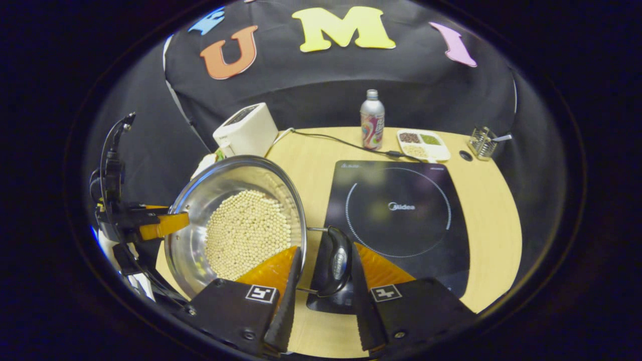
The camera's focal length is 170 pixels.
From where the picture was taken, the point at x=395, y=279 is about 8.0 centimetres away.
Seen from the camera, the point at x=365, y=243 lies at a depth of 24.1 centimetres.
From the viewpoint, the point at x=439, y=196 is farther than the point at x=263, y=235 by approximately 4.2 centimetres.
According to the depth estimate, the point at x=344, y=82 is 50.3 centimetres from the camera.
